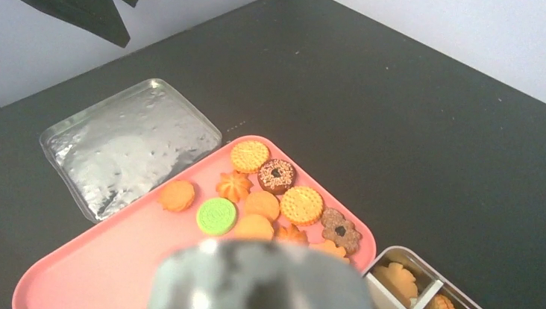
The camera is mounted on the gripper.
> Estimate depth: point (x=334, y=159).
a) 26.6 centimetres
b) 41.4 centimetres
b
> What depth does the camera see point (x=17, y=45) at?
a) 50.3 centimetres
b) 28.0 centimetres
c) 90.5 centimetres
a
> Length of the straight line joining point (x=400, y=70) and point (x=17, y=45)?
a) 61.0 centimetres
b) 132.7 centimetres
a
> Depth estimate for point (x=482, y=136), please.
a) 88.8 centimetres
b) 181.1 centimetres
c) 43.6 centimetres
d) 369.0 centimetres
c
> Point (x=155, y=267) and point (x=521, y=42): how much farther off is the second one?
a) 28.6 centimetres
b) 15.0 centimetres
b
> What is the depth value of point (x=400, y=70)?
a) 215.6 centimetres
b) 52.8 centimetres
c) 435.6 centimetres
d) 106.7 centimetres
b
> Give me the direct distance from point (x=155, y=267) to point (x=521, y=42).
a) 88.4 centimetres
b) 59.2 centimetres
b
